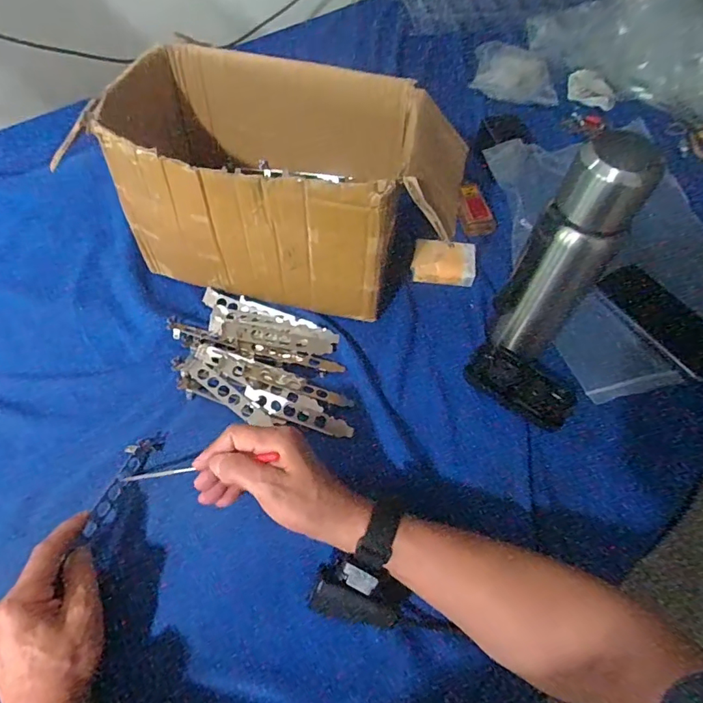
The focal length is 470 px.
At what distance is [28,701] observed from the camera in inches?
12.28

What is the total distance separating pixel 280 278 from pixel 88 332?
9.19 inches

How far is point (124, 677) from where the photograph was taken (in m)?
0.360

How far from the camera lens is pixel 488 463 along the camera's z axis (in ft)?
1.567

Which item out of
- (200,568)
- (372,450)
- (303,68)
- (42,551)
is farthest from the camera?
(303,68)

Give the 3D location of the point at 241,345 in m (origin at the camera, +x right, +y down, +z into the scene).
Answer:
(-0.123, -0.006, 0.524)

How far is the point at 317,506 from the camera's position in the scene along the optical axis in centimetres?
36.5

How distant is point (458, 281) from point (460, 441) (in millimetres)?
206

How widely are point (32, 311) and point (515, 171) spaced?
2.107 ft

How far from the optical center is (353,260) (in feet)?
1.577

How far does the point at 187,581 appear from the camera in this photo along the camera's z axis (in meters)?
0.411

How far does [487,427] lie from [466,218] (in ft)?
1.012

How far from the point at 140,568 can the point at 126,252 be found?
1.263 feet

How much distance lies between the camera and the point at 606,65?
81.0 cm

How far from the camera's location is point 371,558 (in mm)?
371

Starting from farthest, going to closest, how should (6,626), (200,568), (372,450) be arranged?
(372,450)
(200,568)
(6,626)

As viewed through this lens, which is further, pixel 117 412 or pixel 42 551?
pixel 117 412

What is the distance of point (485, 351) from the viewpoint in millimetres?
524

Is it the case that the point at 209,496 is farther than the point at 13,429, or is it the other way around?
the point at 13,429

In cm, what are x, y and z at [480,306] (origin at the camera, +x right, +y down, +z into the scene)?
(15.6, -5.4, 56.9)

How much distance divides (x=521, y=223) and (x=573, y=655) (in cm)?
48.2

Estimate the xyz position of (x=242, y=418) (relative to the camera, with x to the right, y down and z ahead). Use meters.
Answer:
(-0.111, 0.069, 0.481)
